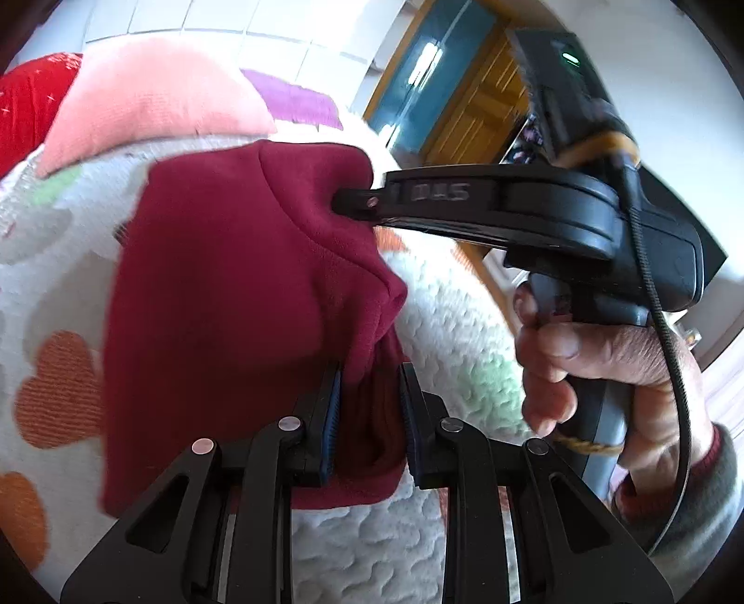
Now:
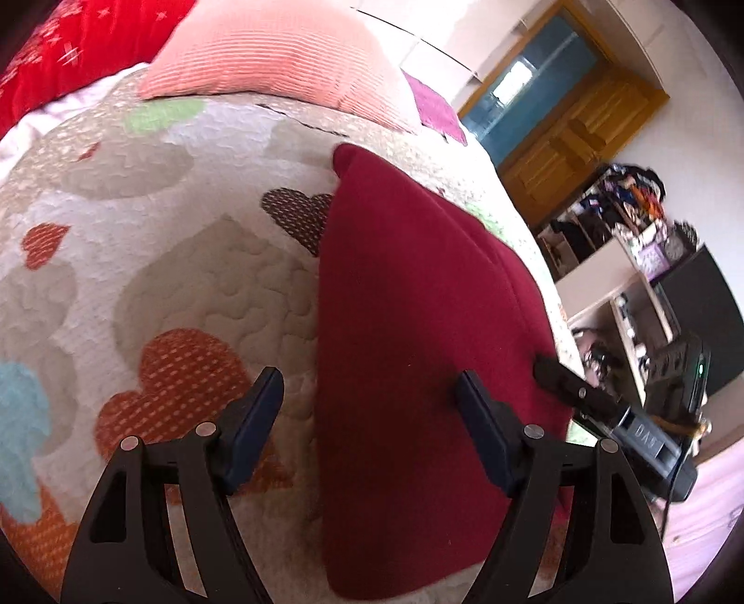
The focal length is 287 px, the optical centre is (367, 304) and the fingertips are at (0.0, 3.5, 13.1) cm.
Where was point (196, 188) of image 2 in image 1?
[73, 236]
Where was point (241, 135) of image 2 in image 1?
[107, 186]
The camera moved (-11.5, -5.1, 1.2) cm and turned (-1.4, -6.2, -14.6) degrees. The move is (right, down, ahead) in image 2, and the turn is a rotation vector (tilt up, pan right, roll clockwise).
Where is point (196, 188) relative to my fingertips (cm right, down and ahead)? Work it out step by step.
Match in image 1: (73, 236)
Lens distortion: too large to triangulate
Estimated depth ≈ 17.4 cm
Right of the camera ≈ -12.8 cm
Down from the camera ≈ -8.7 cm
Offset = (right, down, depth) − fingertips = (-12.8, -8.7, 17.4) − (0.0, 3.5, 13.1) = (-12.8, -12.2, 4.3) cm
Between the fingers? no
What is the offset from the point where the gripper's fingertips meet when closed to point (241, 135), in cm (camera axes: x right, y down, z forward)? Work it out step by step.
Match in image 1: (107, 186)
Lens distortion: too large to triangulate
Estimated depth ≈ 22.2 cm
Right of the camera ≈ -12.2 cm
Down from the camera ≈ -16.3 cm
Offset = (right, down, depth) − fingertips = (-12.2, -16.3, 22.2) − (0.0, 3.5, 13.1) = (-12.2, -19.8, 9.1) cm
Between the fingers? no
